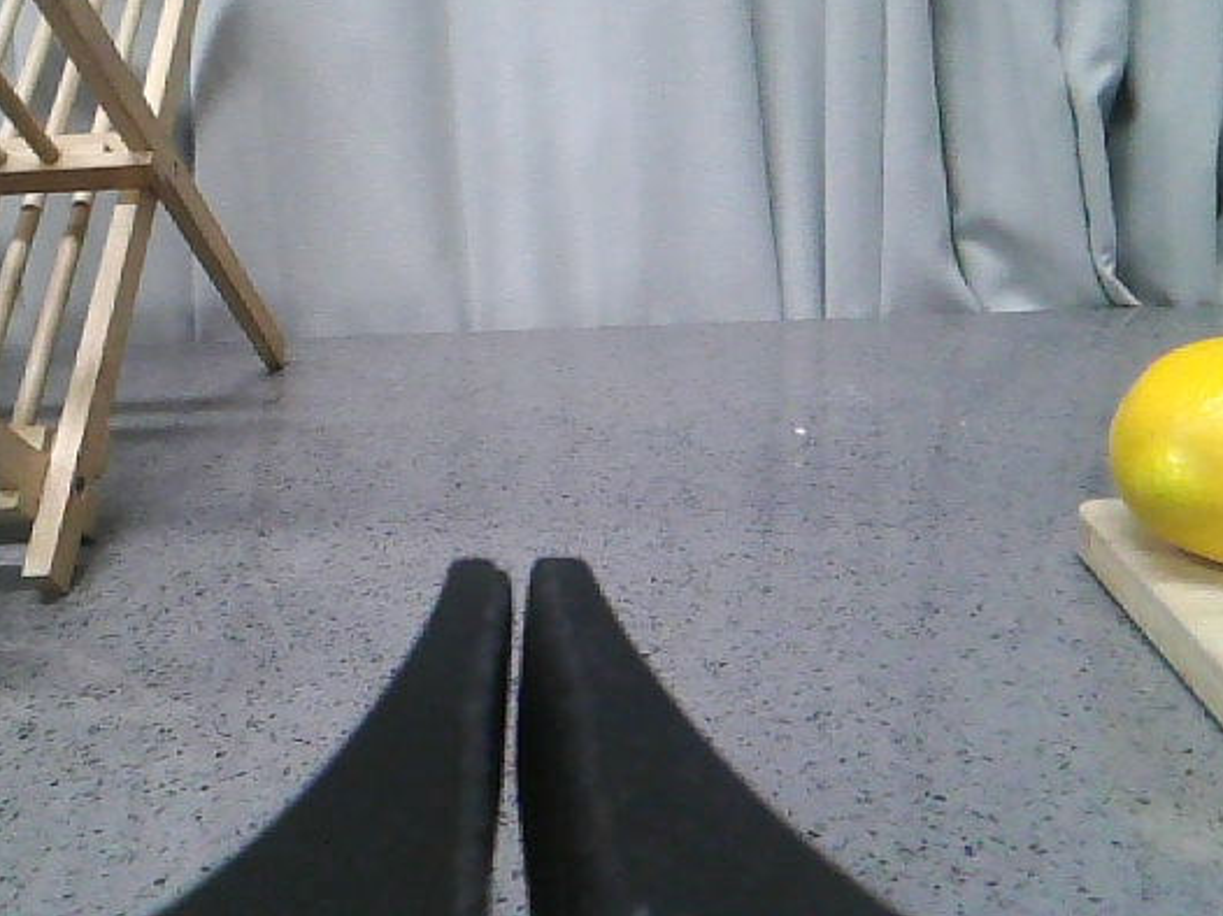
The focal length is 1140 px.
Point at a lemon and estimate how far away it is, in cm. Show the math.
Location: (1186, 424)
Endpoints: (1185, 347), (1185, 547)
Apparent size = 547 - 347 = 200 px
Physical size ≈ 5.9 cm
Distance from the camera = focal length * physical size / apparent size = 1140 * 5.9 / 200 = 33.6 cm
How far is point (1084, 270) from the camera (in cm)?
68.7
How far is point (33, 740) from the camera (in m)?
0.324
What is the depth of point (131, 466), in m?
0.534
